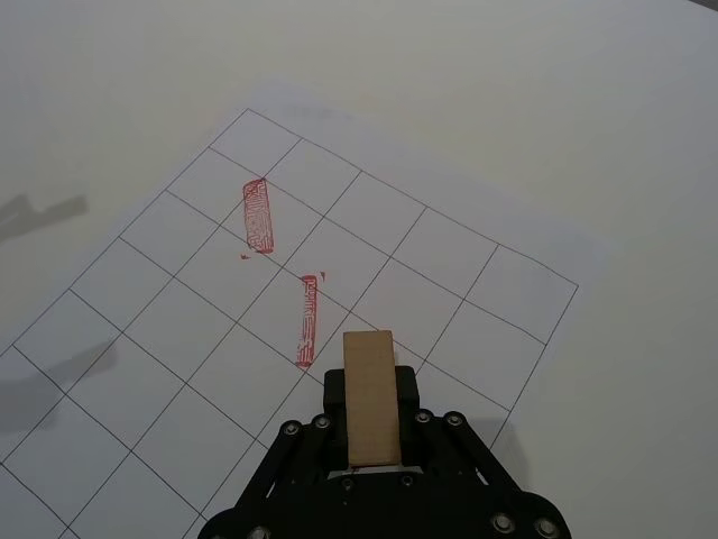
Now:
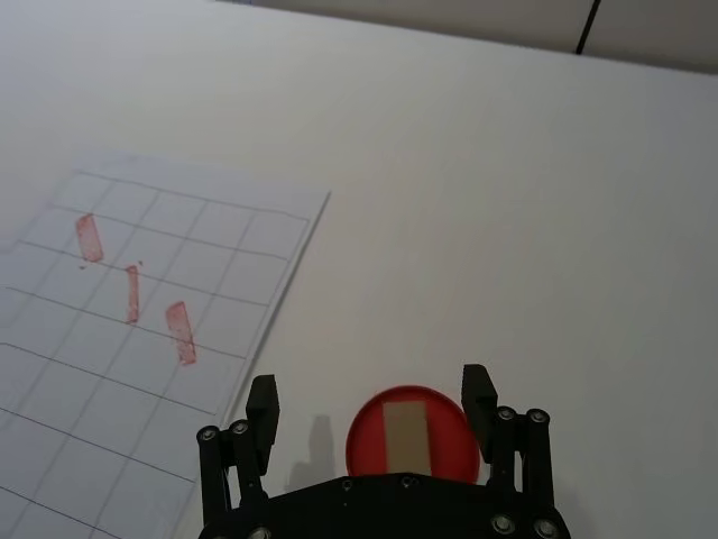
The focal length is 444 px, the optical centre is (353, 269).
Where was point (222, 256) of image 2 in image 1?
[443, 303]
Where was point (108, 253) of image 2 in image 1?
[280, 245]
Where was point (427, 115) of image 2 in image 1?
out of view
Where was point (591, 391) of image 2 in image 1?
out of view
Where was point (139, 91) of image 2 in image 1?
[346, 11]
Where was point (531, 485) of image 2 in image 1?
on the gripper
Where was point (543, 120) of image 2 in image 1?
out of view
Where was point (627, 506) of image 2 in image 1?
out of view
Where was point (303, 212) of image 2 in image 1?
[572, 270]
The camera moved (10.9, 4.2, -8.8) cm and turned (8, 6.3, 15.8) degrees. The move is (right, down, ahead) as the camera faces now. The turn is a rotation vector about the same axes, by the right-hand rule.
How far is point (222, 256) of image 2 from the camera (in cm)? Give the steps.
Same point in image 1: (443, 303)
Lens distortion: small
With the camera's turn undone = (443, 303) rotated by (-8, -6.3, -15.8) degrees = (409, 345)
Shift in x = 409 - 222 = 187 px
Pixels from centre = 409 - 353 = 56 px
Depth = (focal length * move right - pixels from centre * move ahead) / shift = (444 * 10.9 - 56 * (-8.8)) / 187 = (4839.6 - (-492.8)) / 187 = 5332.4 / 187 = 28.5 cm
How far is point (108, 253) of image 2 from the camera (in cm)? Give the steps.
Same point in image 1: (280, 245)
Lens distortion: small
With the camera's turn undone = (280, 245) rotated by (-8, -6.3, -15.8) degrees = (233, 335)
Shift in x = 233 - 108 = 125 px
Pixels from centre = 233 - 353 = -120 px
Depth = (focal length * move right - pixels from centre * move ahead) / shift = (444 * 10.9 - (-120) * (-8.8)) / 125 = (4839.6 - 1056) / 125 = 3783.6 / 125 = 30.3 cm
